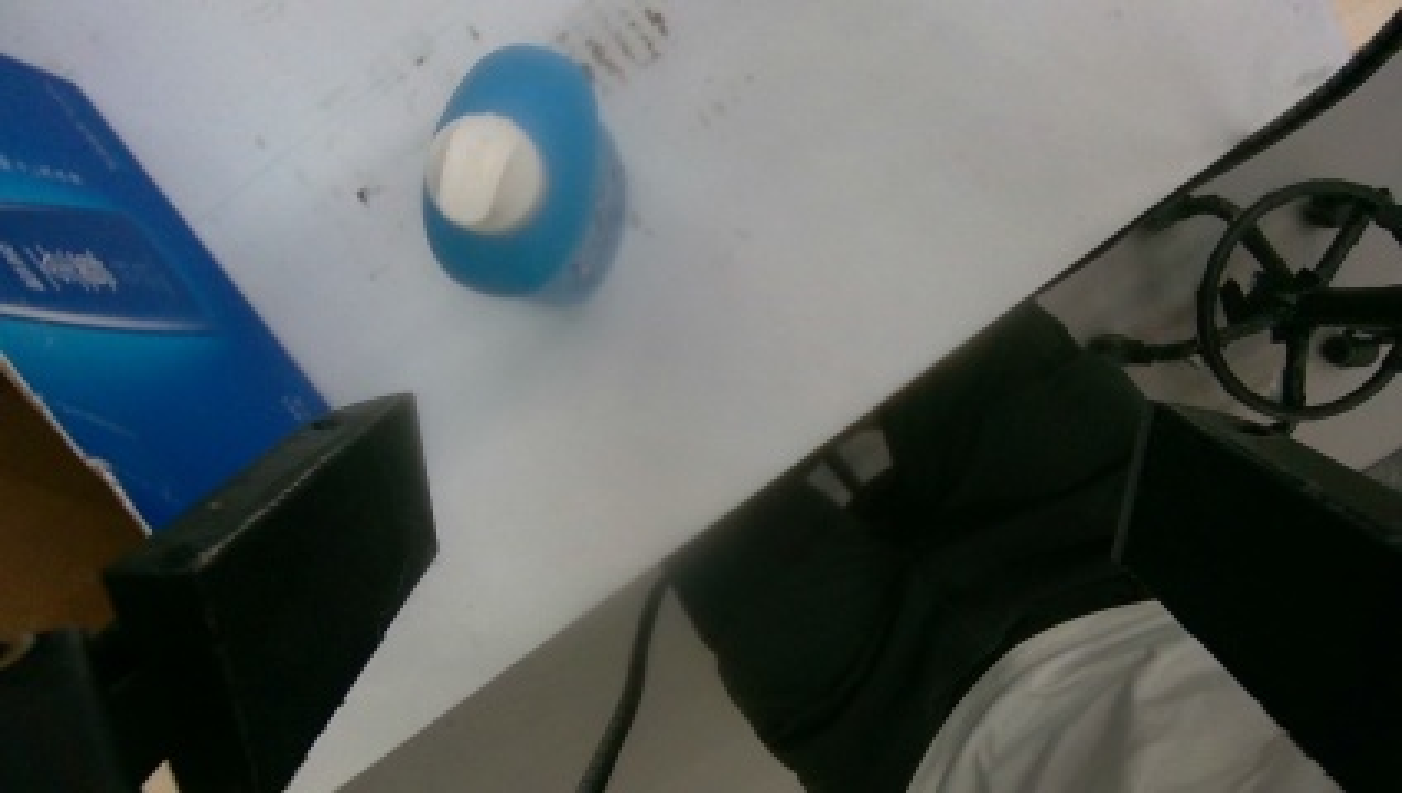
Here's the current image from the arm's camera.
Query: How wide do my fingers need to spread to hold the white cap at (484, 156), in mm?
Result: 32 millimeters
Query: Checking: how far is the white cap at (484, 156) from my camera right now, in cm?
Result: 19.8 centimeters
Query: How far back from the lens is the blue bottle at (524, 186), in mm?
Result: 204 millimeters
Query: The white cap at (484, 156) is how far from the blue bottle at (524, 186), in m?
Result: 0.013 meters
